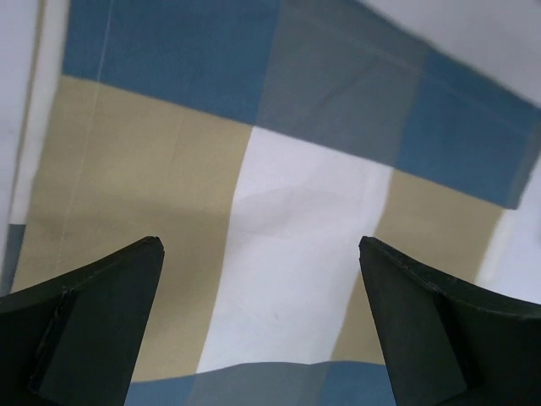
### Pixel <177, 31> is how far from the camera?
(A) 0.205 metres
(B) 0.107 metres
(A)

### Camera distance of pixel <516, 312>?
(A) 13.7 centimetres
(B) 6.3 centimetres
(B)

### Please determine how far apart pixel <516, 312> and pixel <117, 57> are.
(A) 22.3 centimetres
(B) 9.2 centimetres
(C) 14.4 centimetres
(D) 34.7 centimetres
(A)

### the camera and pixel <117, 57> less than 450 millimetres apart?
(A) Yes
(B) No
(A)

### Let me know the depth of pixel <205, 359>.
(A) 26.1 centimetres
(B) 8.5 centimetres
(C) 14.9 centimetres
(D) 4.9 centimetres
(A)

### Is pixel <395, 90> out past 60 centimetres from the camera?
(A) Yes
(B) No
(B)

